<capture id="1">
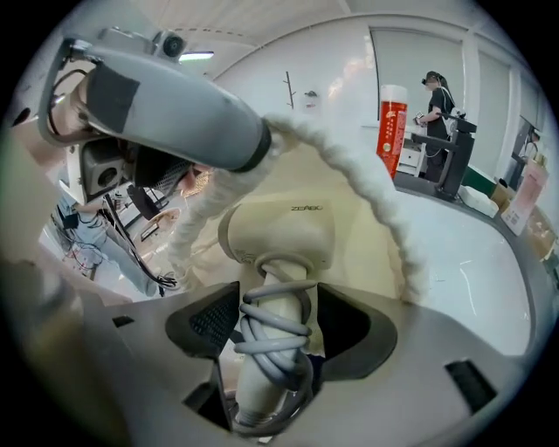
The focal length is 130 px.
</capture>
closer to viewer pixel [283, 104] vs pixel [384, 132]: Pixel [384, 132]
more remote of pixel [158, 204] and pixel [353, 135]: Pixel [158, 204]
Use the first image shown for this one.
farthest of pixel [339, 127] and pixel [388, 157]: Pixel [339, 127]
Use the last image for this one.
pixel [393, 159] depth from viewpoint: 0.23 m
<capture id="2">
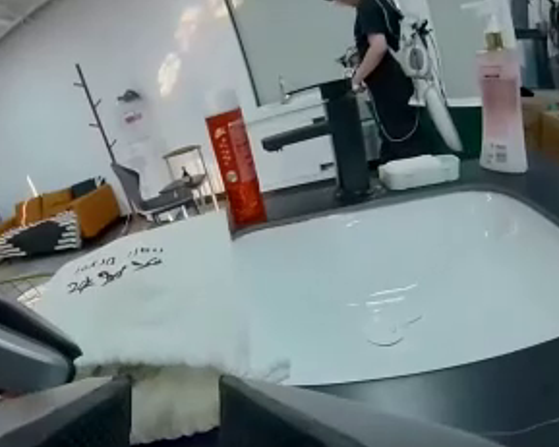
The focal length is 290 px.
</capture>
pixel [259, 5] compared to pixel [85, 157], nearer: Pixel [259, 5]
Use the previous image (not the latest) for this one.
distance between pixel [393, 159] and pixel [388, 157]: 0.01 m
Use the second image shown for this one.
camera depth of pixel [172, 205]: 1.96 m
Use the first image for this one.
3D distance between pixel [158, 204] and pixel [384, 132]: 3.71 m
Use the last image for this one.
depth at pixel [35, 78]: 2.37 m
